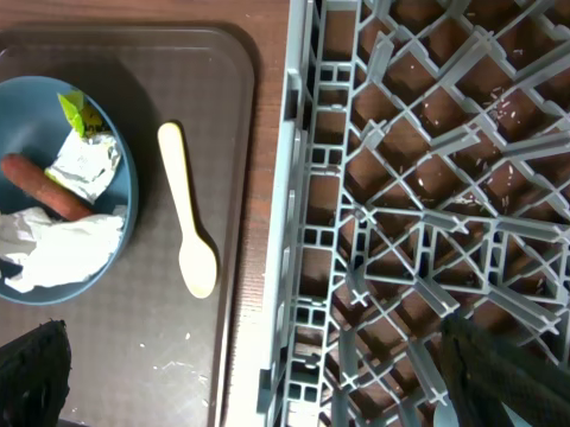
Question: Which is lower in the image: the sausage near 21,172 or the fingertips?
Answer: the fingertips

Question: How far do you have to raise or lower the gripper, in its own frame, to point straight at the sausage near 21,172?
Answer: 4.5 centimeters down

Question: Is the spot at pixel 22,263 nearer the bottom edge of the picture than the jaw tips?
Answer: no

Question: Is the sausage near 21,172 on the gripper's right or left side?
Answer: left

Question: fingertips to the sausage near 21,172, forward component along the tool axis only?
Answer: 27.0 centimeters

